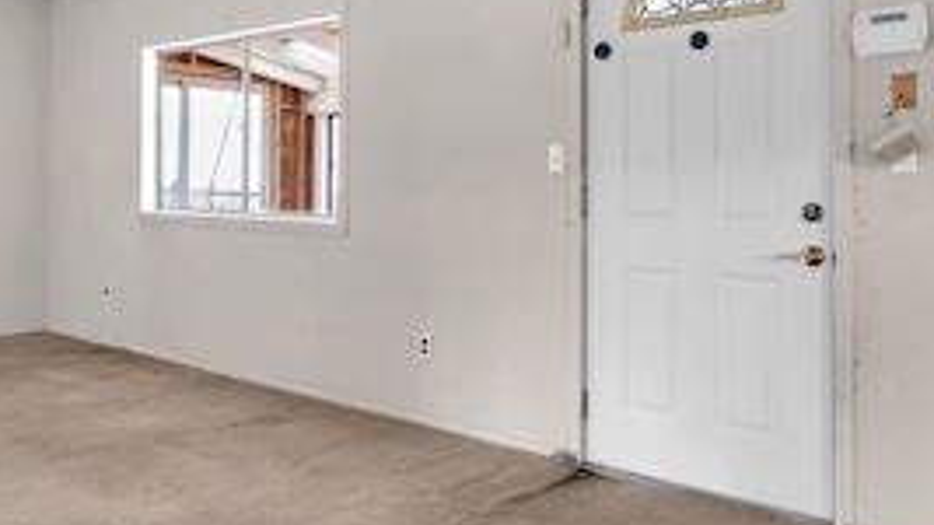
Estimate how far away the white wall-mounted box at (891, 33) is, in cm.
293.0
